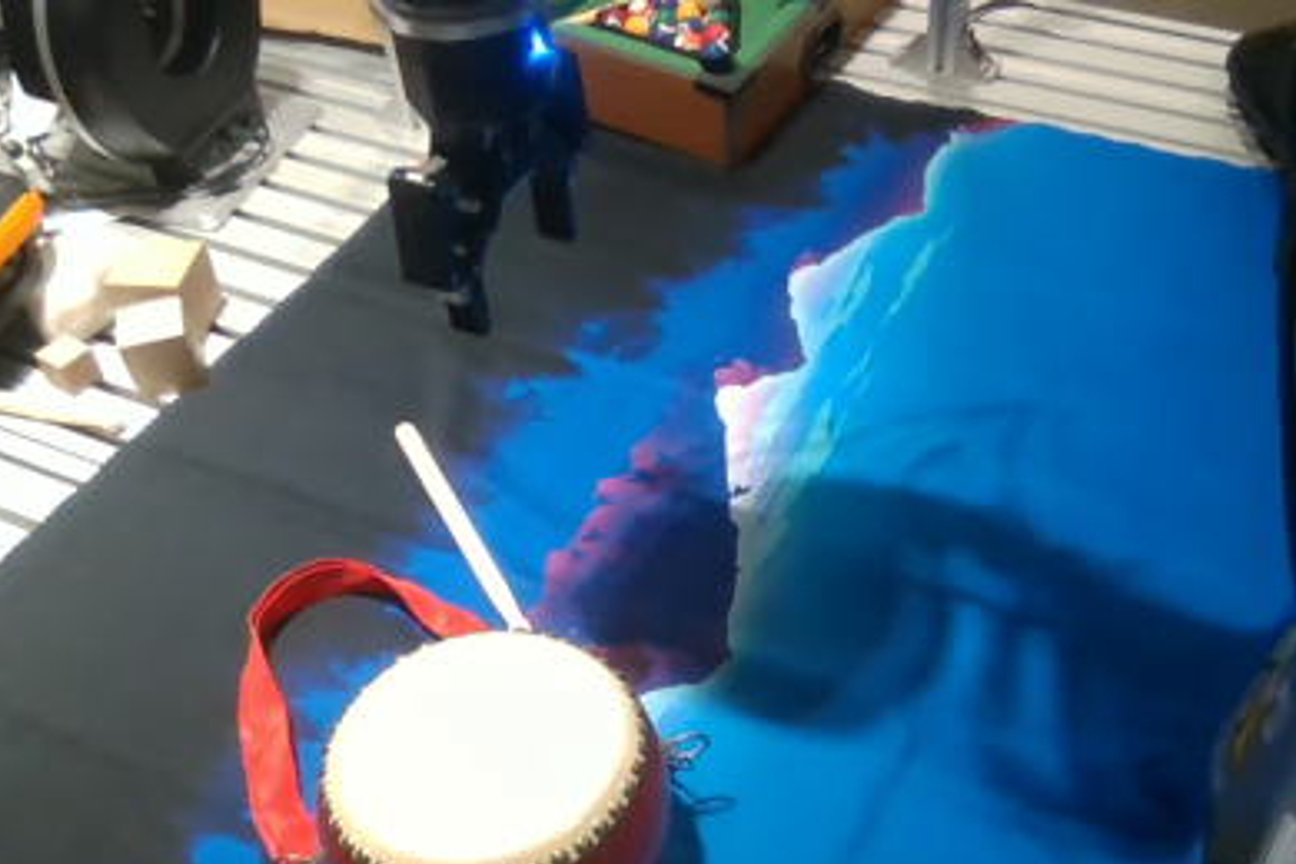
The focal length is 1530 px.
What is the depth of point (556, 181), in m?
0.827
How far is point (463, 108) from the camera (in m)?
0.712
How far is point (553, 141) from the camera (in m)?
0.787
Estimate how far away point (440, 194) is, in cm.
71.7
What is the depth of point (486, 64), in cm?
69.8
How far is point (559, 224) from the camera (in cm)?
84.7
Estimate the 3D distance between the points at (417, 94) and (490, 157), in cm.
4.7
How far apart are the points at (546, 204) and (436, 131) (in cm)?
12.1
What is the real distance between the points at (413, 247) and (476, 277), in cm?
3.8
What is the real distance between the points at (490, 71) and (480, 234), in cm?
8.5
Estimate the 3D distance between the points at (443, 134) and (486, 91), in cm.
3.4
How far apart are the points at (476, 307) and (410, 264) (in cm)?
4.8
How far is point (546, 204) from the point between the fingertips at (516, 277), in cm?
4.6
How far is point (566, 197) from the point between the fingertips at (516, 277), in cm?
5.1
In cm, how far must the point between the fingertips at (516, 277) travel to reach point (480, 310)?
5.3
